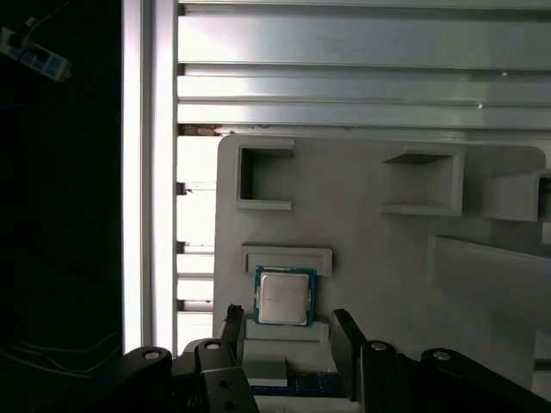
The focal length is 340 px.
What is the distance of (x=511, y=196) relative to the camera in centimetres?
20.1

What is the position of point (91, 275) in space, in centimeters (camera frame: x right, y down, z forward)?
(-57.6, 19.8, 107.1)

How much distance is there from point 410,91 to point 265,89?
0.320ft

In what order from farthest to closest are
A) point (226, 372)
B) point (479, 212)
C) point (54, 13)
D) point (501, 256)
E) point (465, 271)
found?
point (54, 13)
point (479, 212)
point (465, 271)
point (501, 256)
point (226, 372)

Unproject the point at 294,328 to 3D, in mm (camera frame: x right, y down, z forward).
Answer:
(13, 74, 218)

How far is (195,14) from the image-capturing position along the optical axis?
0.229m

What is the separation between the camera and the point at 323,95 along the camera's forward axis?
229 millimetres

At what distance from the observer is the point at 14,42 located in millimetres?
1039

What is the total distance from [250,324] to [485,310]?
15.7cm

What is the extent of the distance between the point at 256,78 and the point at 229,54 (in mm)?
24

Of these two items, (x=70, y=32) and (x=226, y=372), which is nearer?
(x=226, y=372)

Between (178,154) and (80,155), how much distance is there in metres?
0.991

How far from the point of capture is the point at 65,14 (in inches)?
41.10

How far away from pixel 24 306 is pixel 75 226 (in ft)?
1.017

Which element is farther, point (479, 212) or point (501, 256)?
point (479, 212)

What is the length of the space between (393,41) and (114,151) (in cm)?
101.2

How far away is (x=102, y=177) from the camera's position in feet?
3.469

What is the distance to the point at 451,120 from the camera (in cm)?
22.9

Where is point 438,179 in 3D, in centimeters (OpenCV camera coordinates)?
(9.8, -2.0, 20.2)

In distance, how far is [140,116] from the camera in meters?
0.228

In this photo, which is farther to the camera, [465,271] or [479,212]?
[479,212]

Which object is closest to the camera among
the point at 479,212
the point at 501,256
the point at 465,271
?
the point at 501,256

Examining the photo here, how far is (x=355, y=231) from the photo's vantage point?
8.83 inches
